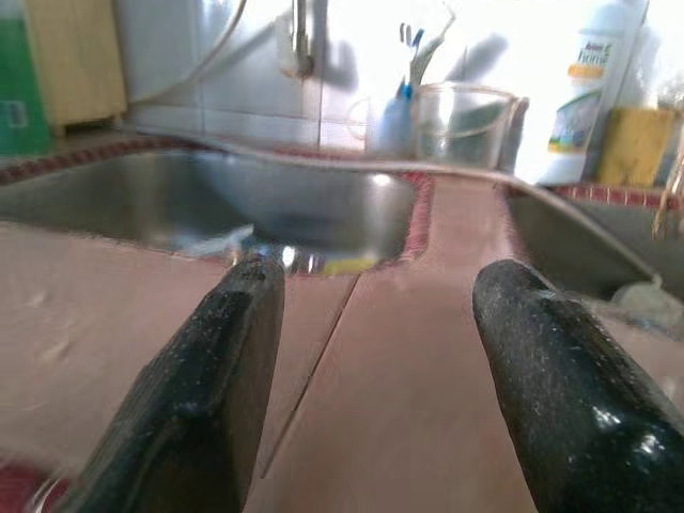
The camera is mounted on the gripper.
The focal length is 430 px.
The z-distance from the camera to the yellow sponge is 0.505m.
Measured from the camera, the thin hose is 0.506m away.
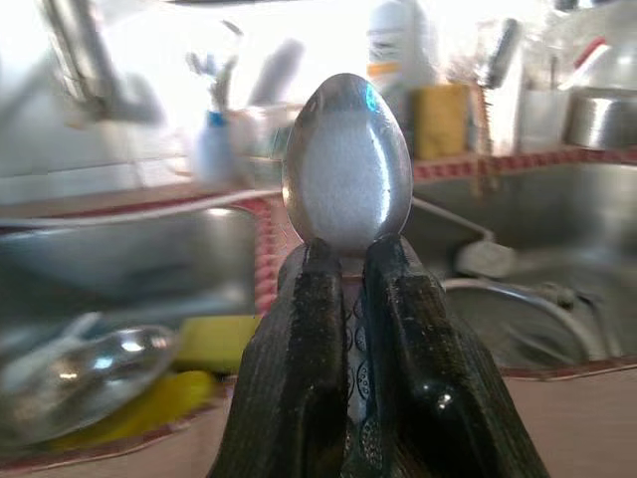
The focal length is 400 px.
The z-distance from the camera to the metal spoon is 0.107m.
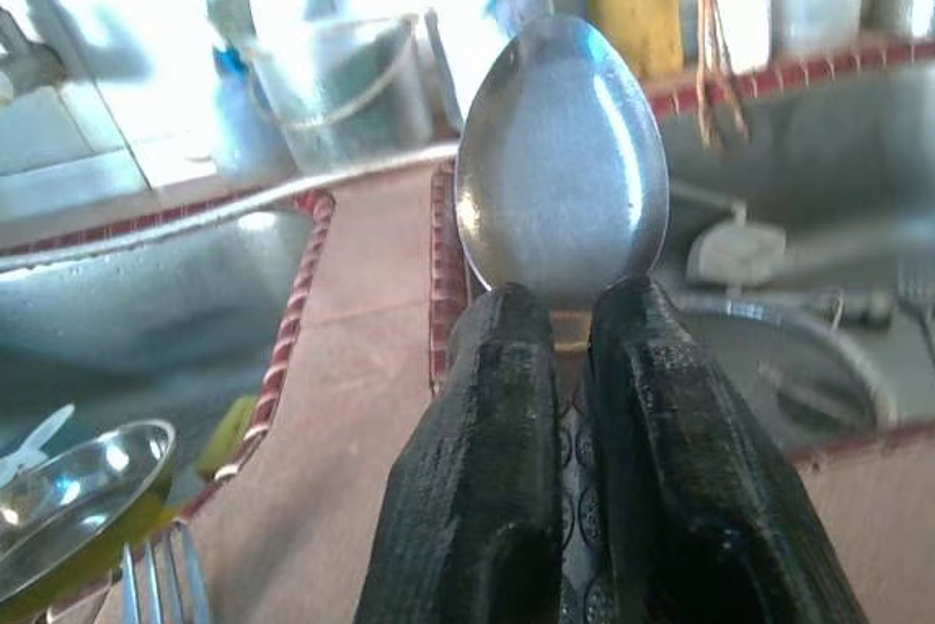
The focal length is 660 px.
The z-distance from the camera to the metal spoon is 0.115m.
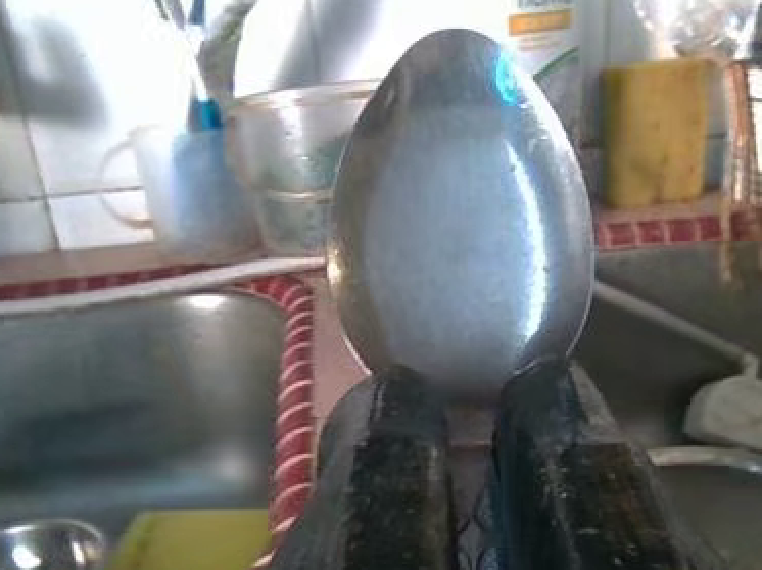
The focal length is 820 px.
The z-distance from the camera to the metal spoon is 0.110m.
